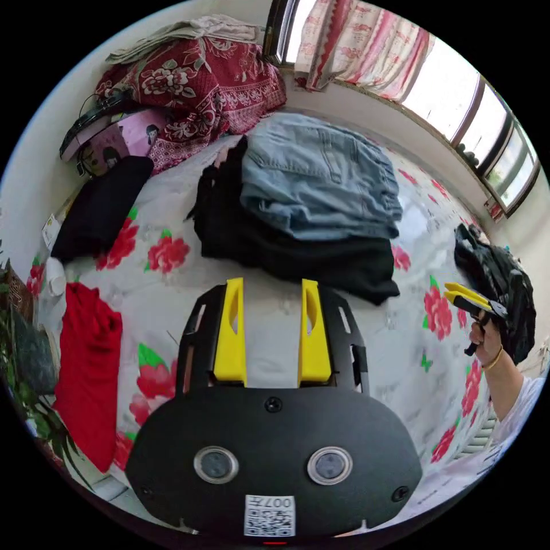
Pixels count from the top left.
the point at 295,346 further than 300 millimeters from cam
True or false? false
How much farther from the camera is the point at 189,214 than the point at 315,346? around 193 millimeters
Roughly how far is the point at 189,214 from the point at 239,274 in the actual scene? around 160 millimeters
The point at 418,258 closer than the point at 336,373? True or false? false
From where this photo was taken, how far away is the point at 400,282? around 282 millimeters
